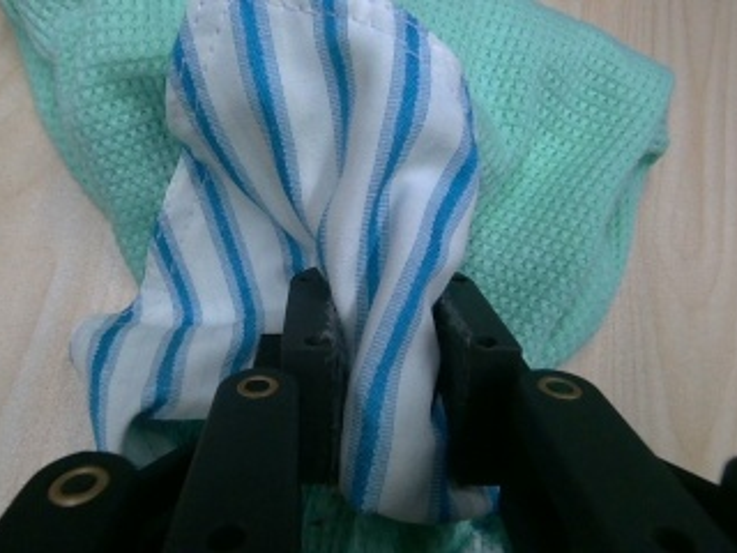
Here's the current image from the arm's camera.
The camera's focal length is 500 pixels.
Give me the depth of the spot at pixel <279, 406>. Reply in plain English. The spot at pixel <279, 406> lies at roughly 0.066 meters from the camera.
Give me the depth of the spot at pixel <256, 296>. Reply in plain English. The spot at pixel <256, 296> lies at roughly 0.094 meters from the camera.
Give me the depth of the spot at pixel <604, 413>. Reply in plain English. The spot at pixel <604, 413> lies at roughly 0.067 meters from the camera.
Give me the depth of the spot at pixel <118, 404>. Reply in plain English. The spot at pixel <118, 404> lies at roughly 0.085 meters from the camera.
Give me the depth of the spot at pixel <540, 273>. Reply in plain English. The spot at pixel <540, 273> lies at roughly 0.105 meters from the camera.
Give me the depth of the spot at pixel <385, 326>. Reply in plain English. The spot at pixel <385, 326> lies at roughly 0.084 meters from the camera.
